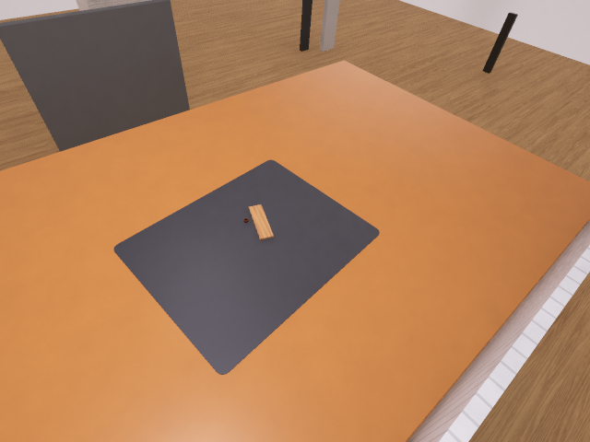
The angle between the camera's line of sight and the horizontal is 47 degrees.
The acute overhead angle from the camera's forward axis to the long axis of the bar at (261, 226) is 22 degrees.
